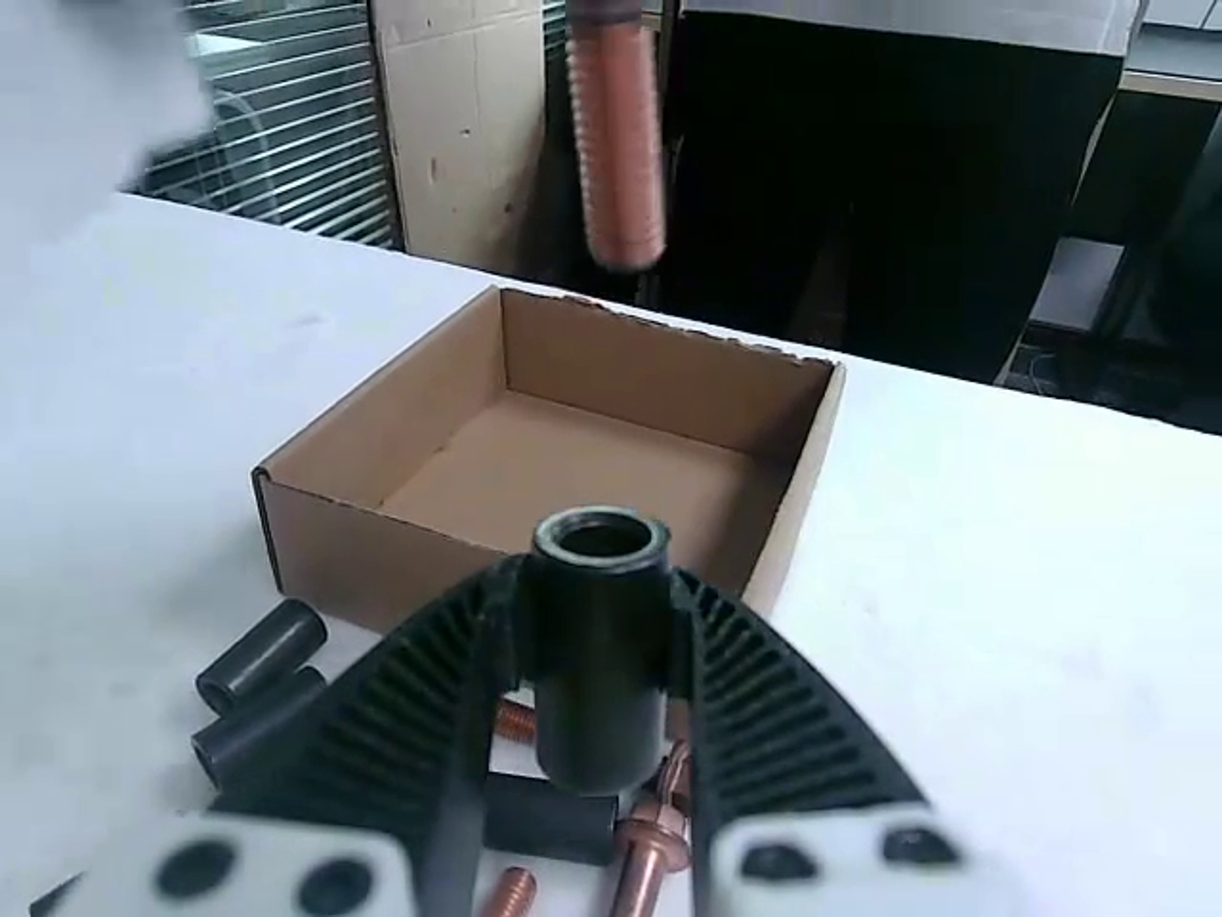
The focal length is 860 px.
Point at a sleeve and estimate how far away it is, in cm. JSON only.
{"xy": [602, 640], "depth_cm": 11.8}
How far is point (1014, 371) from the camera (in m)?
1.802
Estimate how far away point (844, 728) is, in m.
0.094
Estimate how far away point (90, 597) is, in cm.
27.6
